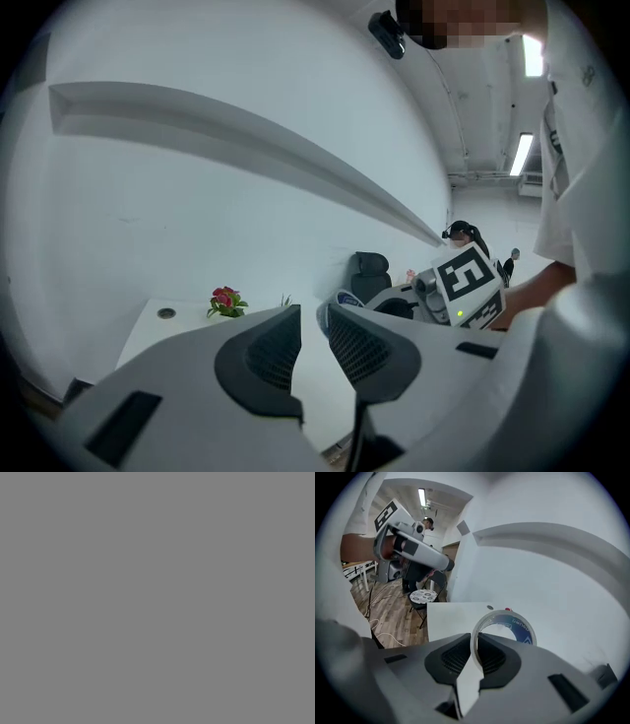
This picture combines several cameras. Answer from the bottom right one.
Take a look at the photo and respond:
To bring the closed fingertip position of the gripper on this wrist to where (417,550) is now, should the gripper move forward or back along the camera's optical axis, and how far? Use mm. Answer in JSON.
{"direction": "back", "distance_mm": 30}

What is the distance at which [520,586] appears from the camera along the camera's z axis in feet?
1.695

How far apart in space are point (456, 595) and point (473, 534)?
104.9 cm

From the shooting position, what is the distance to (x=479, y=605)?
650 millimetres

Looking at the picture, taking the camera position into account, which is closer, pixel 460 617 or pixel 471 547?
pixel 460 617

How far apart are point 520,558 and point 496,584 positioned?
0.322 meters

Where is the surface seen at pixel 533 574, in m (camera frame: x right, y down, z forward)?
(0.414, -0.160, 0.421)

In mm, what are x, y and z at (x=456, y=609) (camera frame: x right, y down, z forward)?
(-121, 84, 499)

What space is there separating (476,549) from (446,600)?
140.6 cm

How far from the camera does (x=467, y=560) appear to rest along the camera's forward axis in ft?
3.556

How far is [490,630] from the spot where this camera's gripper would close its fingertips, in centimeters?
37.7

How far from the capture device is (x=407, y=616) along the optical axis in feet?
3.439

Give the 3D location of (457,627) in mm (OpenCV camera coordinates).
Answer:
(-87, 161, 379)

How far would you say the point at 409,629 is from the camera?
0.894m

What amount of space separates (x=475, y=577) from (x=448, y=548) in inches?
111.32

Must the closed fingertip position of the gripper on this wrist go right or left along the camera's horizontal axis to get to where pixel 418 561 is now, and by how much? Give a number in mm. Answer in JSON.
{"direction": "left", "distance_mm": 72}

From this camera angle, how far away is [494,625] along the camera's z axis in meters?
0.477

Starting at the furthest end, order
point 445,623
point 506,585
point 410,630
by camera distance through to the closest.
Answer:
point 410,630 > point 506,585 > point 445,623

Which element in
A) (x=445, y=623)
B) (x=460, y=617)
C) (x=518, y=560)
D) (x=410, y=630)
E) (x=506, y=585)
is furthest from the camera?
(x=410, y=630)

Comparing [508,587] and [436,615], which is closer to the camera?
[436,615]

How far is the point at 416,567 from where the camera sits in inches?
4.71

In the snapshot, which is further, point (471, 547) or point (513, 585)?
point (471, 547)

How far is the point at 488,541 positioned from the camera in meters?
0.791

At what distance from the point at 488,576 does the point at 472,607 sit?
440mm

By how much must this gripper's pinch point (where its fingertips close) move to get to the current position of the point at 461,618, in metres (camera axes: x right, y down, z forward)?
(-0.066, 0.077, 0.341)

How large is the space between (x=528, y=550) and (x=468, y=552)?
2.724 feet

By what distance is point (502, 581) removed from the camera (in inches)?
26.07
